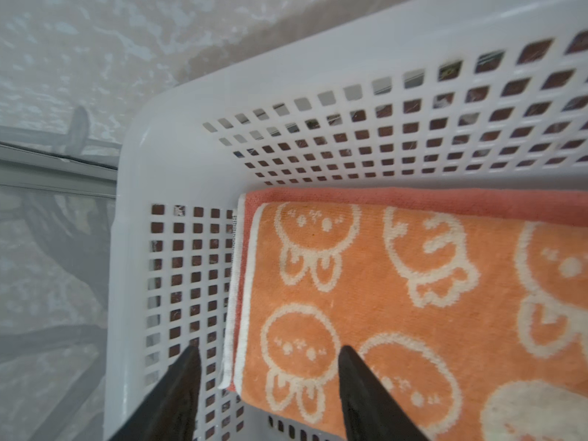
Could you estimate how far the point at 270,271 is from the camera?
Roughly 6 inches.
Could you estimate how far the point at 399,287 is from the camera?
Roughly 5 inches.
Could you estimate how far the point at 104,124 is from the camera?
Roughly 8 inches.
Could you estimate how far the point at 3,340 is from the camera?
Roughly 8 inches.
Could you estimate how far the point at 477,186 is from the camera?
Roughly 6 inches.
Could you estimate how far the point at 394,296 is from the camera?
Roughly 6 inches.
